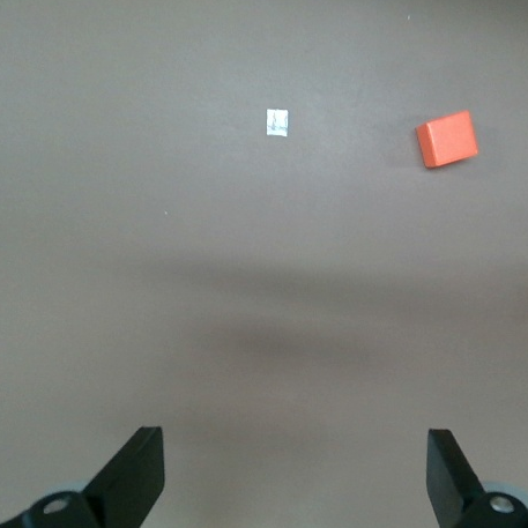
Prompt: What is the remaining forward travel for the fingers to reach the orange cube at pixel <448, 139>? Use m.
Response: Approximately 0.349 metres.

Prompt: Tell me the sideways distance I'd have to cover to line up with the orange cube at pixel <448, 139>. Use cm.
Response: Just about 14.7 centimetres right.

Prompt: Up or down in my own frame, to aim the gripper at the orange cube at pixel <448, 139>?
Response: Move the gripper up.

